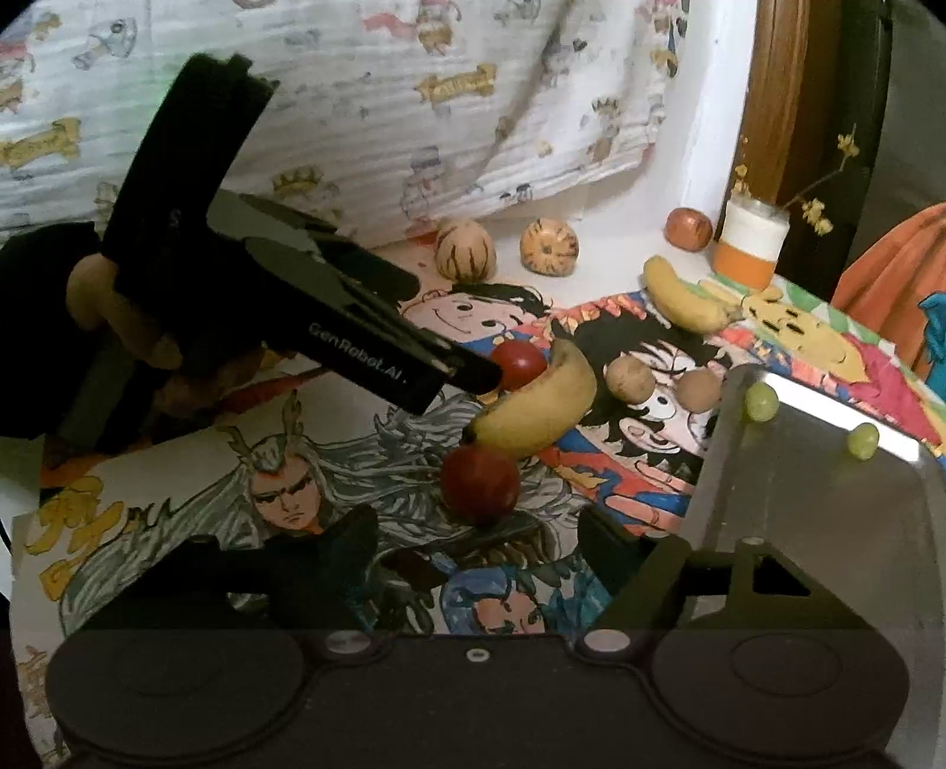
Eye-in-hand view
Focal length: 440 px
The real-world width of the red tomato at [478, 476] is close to 3.0cm.
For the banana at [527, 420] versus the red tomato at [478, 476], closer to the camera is the red tomato.
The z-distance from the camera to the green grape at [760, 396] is 23.8cm.
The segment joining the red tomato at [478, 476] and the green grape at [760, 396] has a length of 19.6cm.
